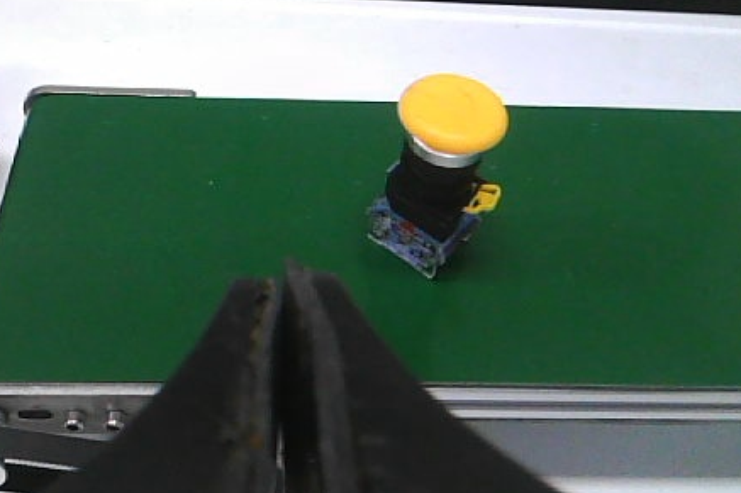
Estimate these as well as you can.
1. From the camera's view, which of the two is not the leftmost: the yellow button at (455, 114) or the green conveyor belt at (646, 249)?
the green conveyor belt
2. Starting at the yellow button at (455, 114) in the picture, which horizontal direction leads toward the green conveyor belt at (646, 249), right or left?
right
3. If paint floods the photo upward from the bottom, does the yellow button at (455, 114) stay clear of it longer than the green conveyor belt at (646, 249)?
yes
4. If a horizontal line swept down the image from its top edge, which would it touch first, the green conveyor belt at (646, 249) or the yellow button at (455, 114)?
the yellow button
